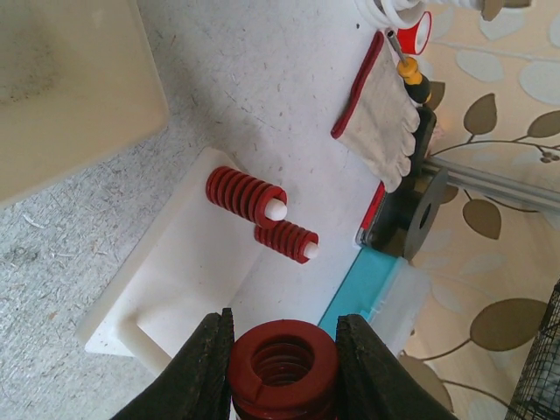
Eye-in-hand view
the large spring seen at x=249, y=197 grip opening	28 millimeters
